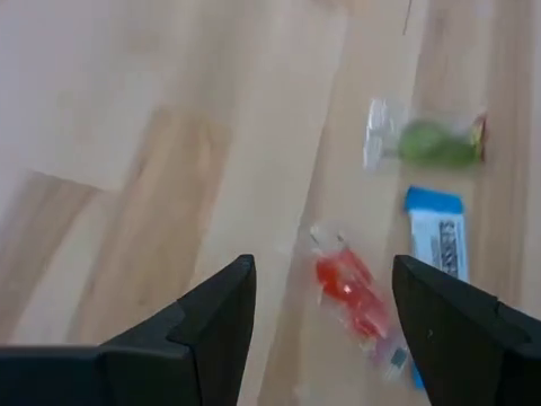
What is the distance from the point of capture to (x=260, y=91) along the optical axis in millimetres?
196

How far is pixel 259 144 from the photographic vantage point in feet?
0.62

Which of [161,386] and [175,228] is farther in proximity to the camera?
[175,228]

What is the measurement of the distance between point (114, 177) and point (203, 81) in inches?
2.62

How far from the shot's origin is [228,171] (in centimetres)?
18.5

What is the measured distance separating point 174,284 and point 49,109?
0.10 meters

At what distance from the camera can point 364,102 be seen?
7.93 inches

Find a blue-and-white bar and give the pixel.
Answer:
[438, 236]

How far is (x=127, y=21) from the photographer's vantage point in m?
0.20

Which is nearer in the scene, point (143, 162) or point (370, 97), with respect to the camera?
point (143, 162)

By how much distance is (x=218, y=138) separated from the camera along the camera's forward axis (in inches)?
7.40

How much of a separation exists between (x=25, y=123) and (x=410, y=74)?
204 mm

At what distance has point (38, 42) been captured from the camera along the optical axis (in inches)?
7.43

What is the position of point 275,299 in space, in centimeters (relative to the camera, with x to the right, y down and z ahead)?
(0.3, 4.6, 17.3)

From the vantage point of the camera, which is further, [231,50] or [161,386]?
[231,50]

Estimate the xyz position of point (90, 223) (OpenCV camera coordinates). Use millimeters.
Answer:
(-82, 10, 172)

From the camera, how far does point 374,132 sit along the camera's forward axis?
0.650ft
